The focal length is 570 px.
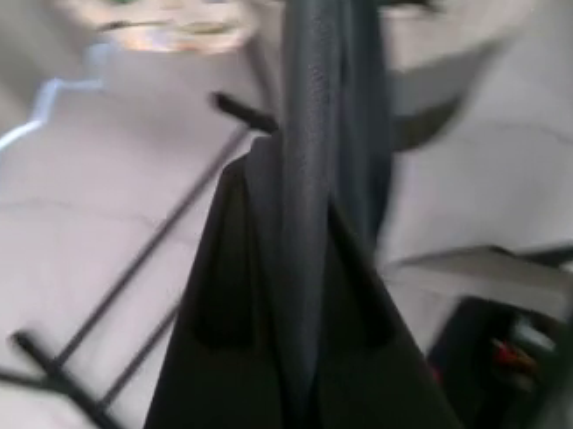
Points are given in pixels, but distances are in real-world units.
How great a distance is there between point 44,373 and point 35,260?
0.918 ft

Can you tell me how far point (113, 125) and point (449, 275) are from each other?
0.906m

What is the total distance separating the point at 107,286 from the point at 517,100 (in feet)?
3.142

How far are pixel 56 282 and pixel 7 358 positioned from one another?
0.189 meters

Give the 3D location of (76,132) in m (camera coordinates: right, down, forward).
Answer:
(-0.538, -0.210, 1.400)

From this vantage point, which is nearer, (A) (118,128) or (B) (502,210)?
(B) (502,210)

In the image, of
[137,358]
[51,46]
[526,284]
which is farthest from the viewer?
[51,46]

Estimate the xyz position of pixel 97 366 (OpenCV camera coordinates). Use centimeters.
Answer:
(-39.1, 31.7, 115.2)

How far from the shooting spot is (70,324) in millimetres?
1196

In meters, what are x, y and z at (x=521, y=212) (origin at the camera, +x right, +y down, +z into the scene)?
(0.445, -0.004, 1.146)

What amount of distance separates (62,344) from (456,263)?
0.813 metres

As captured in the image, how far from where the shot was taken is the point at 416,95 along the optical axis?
1.028 m

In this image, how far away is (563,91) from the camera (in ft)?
4.042

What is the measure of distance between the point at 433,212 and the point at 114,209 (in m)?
0.701

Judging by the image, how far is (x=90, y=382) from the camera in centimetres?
114.0

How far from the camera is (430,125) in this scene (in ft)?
3.773

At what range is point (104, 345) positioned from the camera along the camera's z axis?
117.0cm

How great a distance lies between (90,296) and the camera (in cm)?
121.8

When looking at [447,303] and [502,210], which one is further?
[502,210]

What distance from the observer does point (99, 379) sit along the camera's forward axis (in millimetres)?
1141

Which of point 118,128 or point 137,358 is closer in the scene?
point 137,358

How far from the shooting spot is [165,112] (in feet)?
4.528

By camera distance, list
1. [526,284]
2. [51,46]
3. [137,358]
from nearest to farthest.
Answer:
1. [526,284]
2. [137,358]
3. [51,46]
